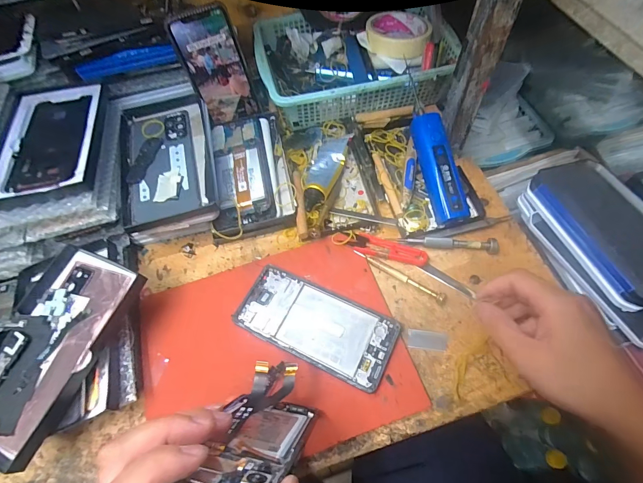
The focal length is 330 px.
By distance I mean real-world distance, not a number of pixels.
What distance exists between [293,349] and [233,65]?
358 millimetres

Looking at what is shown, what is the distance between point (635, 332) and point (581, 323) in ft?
0.498

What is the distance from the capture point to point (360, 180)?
43.3 centimetres

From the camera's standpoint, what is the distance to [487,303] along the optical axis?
0.976 ft

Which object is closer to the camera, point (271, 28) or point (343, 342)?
point (343, 342)

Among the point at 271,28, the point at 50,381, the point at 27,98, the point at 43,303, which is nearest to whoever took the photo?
the point at 50,381

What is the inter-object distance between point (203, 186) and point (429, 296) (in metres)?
0.275

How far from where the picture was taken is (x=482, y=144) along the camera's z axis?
0.567m

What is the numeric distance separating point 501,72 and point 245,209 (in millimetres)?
473

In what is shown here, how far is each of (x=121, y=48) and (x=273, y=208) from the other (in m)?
0.257

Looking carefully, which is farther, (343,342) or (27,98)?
(27,98)

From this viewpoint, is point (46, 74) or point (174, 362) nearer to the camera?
point (174, 362)

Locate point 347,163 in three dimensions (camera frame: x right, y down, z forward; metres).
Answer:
(0.035, -0.103, 0.446)

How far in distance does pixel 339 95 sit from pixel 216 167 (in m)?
0.177

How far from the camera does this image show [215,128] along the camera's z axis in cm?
44.2

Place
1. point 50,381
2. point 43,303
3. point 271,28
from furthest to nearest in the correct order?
point 271,28 > point 43,303 > point 50,381

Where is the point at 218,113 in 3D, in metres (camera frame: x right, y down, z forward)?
(-0.140, -0.174, 0.466)

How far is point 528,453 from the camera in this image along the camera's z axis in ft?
2.212

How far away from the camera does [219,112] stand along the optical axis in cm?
46.6

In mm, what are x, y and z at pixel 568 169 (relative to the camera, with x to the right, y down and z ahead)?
(292, -84, 385)

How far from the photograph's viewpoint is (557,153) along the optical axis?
0.529m

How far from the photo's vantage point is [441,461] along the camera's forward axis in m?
0.437

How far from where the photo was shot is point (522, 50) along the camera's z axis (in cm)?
61.9
